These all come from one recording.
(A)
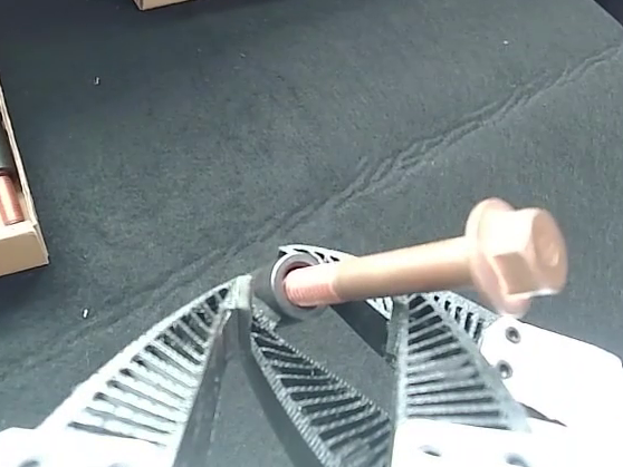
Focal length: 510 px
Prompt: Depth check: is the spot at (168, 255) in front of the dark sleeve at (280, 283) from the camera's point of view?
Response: No.

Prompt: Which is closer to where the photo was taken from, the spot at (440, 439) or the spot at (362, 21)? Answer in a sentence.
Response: Of the spot at (440, 439) and the spot at (362, 21), the lower depth value goes to the spot at (440, 439).

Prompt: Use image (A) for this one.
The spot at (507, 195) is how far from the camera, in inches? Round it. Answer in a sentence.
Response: The spot at (507, 195) is at a depth of 15 inches.

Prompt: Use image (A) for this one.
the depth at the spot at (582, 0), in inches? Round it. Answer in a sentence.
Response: The depth of the spot at (582, 0) is 20 inches.

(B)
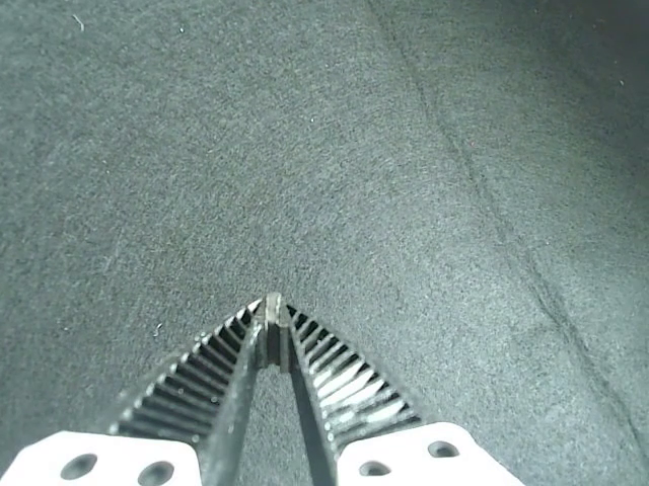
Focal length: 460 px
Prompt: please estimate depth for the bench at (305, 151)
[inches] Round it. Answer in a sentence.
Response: The camera sees the bench at (305, 151) at a depth of 8 inches.

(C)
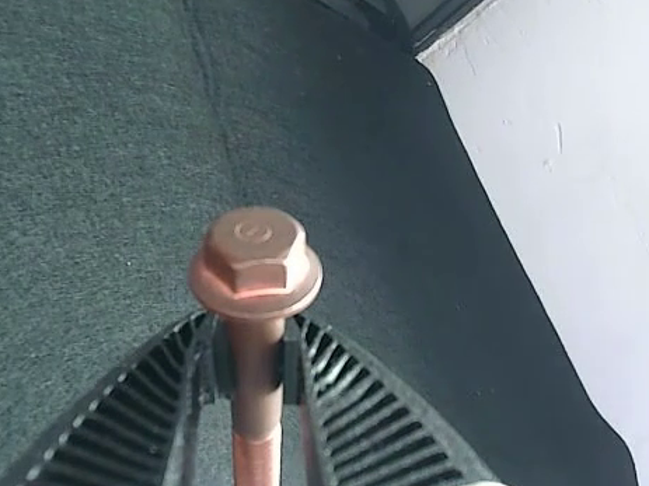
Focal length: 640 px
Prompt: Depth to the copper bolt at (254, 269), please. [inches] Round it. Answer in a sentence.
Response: The range from the camera to the copper bolt at (254, 269) is 4 inches.

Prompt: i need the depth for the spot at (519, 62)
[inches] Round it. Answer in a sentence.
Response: The z-distance from the camera to the spot at (519, 62) is 29 inches.

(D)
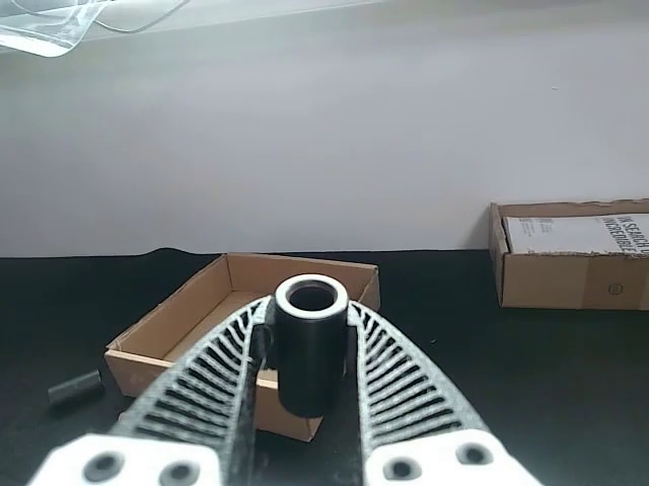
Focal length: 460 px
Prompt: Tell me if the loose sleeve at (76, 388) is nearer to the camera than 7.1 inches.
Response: No.

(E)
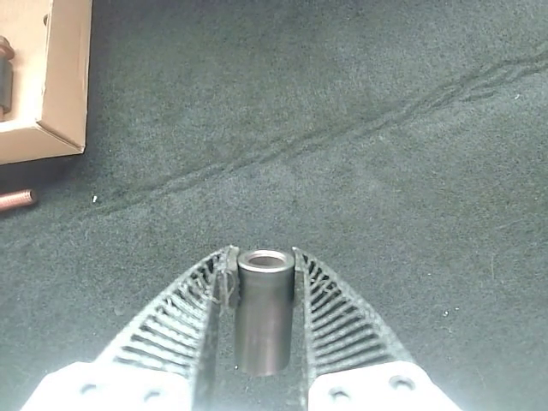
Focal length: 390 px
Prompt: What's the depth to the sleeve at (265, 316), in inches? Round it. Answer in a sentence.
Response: From the viewpoint of this photo, the sleeve at (265, 316) is 5 inches away.

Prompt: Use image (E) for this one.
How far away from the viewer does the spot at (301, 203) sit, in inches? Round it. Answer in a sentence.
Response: The camera's distance to the spot at (301, 203) comes out to 9 inches.

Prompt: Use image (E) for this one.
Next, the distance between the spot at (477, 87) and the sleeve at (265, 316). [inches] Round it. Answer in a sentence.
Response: The spot at (477, 87) and the sleeve at (265, 316) are 7 inches apart.

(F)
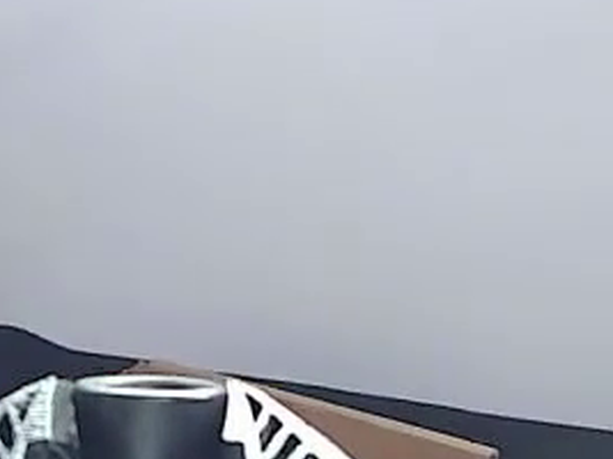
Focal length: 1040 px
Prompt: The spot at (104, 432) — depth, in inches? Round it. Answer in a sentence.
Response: The camera is separated from the spot at (104, 432) by 5 inches.

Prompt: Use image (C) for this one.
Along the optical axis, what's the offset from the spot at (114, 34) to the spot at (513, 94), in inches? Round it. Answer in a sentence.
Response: Along the optical axis, the spot at (513, 94) lies beyond the spot at (114, 34) by 13 inches.

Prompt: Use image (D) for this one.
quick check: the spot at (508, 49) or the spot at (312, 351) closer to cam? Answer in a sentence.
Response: The spot at (508, 49) and the spot at (312, 351) differ in depth, and the closer of them is the spot at (312, 351).

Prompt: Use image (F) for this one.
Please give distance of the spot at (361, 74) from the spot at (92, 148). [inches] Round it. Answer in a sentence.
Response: The distance of the spot at (361, 74) from the spot at (92, 148) is about 6 inches.

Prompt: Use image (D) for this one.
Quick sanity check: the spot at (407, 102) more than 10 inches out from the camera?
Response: Yes.

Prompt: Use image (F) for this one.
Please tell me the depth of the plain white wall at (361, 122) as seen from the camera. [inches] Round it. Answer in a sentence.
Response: The estimated depth of the plain white wall at (361, 122) from the camera is 19 inches.

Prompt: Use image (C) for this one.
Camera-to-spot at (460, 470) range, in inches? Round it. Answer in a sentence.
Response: Measured from the camera, the spot at (460, 470) is 4 inches away.

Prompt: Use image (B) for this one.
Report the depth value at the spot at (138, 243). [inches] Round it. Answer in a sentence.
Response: The z-distance from the camera to the spot at (138, 243) is 7 inches.

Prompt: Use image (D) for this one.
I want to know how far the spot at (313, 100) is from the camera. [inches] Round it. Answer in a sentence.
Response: In camera coordinates, the spot at (313, 100) has a depth of 18 inches.

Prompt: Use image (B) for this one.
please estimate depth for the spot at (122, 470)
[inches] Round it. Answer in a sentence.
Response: The spot at (122, 470) is at a depth of 3 inches.

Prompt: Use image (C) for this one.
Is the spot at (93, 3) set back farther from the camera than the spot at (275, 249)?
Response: Yes.

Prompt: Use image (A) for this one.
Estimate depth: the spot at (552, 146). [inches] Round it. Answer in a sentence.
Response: The camera sees the spot at (552, 146) at a depth of 16 inches.

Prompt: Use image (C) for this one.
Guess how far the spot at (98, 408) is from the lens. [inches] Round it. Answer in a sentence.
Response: The photo places the spot at (98, 408) at a depth of 4 inches.

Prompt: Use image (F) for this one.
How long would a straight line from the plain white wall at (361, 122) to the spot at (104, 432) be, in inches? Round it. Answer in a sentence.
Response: The direct distance between the plain white wall at (361, 122) and the spot at (104, 432) works out to 15 inches.

